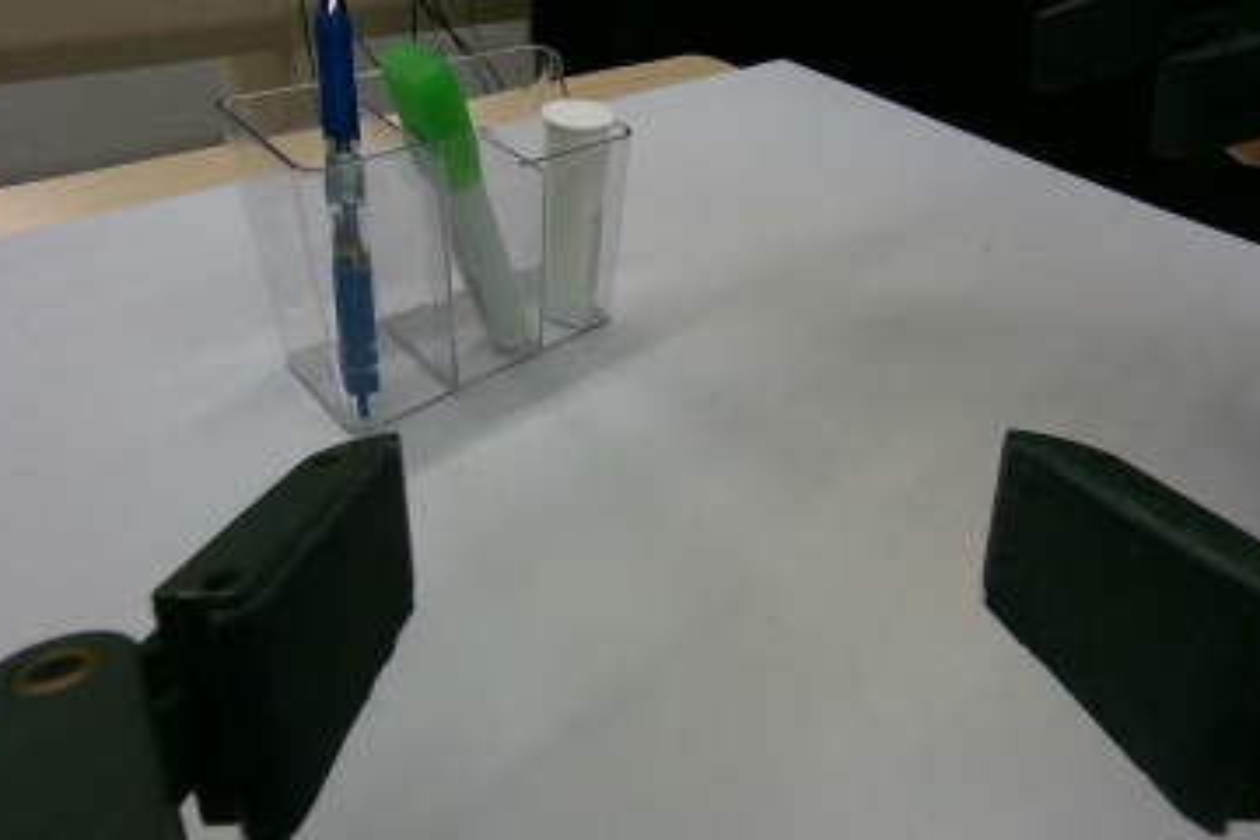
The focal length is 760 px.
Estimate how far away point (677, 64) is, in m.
0.680
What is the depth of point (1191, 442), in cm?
32.2
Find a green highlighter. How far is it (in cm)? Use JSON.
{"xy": [421, 78], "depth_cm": 22.4}
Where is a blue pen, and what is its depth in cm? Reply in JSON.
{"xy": [344, 166], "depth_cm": 21.1}
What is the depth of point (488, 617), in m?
0.226
